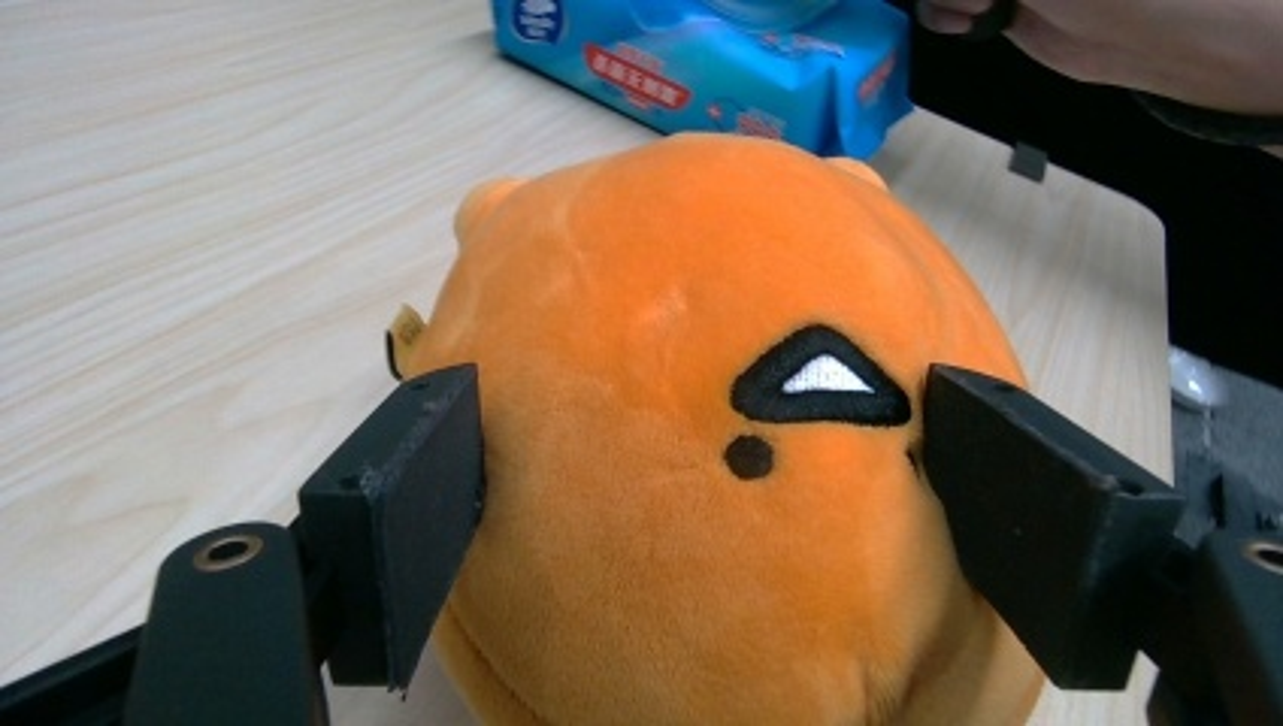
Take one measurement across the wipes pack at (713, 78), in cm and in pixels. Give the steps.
Actual size ≈ 18.0 cm
Endpoints: (558, 78), (906, 78)
Size in pixels = 906 - 558 = 348 px
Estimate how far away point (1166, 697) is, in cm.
6.4
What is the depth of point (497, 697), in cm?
9.2
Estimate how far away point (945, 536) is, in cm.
8.7
